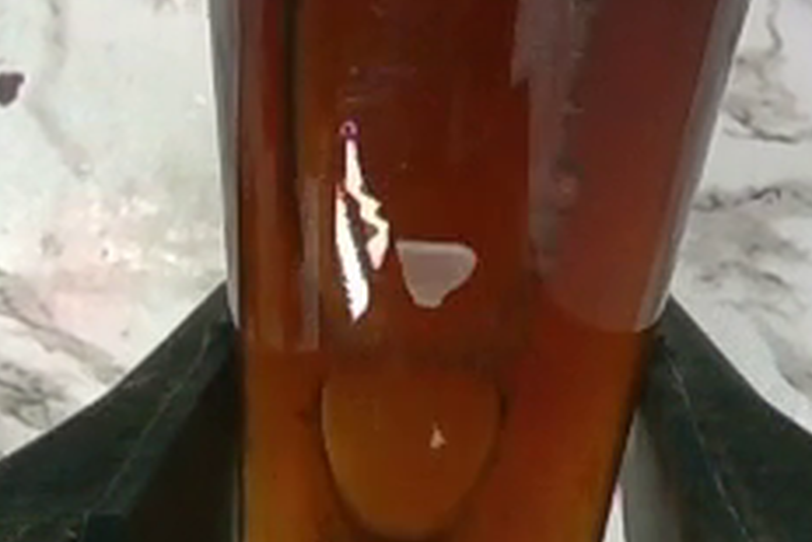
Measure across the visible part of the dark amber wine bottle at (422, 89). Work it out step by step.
Actual size ≈ 4.2 cm
Opposite edges: (214, 40), (701, 155)
Size in pixels = √((701 - 214)² + (155 - 40)²) = 500 px
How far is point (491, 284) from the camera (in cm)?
11.5
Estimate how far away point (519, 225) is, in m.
0.113
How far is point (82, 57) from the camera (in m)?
0.346
